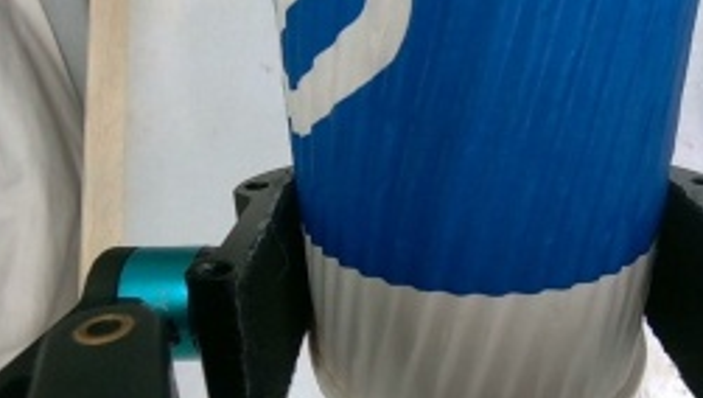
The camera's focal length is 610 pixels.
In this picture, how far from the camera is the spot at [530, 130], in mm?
About 71 mm
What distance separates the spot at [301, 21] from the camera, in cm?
About 8.0 cm
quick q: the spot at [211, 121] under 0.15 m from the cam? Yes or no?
No
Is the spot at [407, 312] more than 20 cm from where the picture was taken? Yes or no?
No
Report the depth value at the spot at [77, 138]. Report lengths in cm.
About 27.6 cm
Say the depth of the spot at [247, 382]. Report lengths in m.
About 0.080 m
